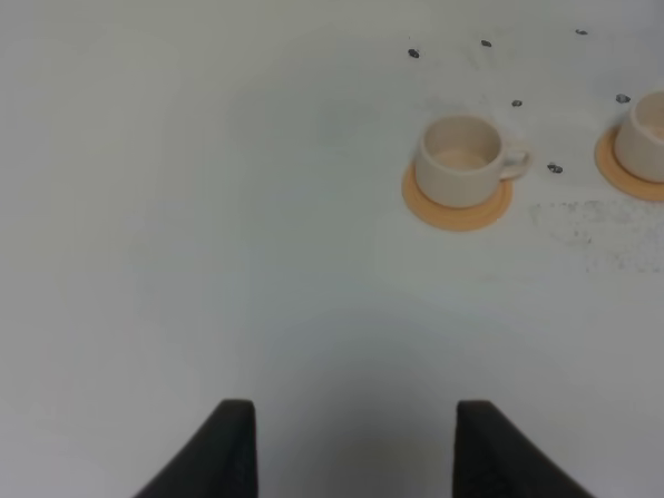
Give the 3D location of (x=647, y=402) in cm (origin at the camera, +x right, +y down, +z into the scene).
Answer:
(18.3, 8.9, 39.0)

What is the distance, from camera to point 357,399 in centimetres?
40.5

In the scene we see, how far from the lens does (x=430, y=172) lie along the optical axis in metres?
0.475

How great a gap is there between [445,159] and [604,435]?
0.755 ft

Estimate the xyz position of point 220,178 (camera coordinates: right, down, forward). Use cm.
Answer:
(-8.7, -5.5, 52.9)

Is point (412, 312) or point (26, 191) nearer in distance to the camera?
point (412, 312)

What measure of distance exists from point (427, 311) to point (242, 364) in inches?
4.90

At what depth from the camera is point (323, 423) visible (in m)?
0.398

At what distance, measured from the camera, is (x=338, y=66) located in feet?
1.988

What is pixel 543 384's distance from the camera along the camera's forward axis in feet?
1.320

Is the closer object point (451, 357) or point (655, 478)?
point (655, 478)

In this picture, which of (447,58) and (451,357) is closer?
(451,357)

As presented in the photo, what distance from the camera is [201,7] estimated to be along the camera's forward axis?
668 mm

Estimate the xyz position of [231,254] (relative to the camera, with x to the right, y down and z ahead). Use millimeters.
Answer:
(-72, 4, 480)

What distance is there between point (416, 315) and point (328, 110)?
21.5cm

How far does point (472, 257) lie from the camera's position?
0.468 metres

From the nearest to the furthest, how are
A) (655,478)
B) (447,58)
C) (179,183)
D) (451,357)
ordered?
(655,478)
(451,357)
(179,183)
(447,58)

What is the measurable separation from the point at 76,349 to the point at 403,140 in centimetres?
28.8

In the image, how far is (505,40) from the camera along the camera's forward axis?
616 mm

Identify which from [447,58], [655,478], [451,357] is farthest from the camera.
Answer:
[447,58]

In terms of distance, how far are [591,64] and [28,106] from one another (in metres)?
0.486

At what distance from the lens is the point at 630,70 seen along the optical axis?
58.0cm

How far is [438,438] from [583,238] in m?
0.184
